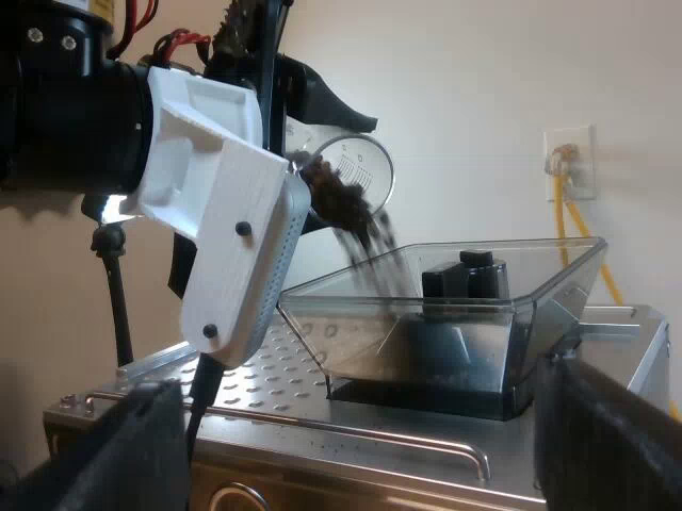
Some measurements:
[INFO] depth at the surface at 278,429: 30.6 centimetres.
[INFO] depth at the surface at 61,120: 26.1 centimetres.
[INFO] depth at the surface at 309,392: 35.4 centimetres.
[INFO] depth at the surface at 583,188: 103.9 centimetres.
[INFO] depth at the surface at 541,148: 105.8 centimetres.
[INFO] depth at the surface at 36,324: 189.4 centimetres.
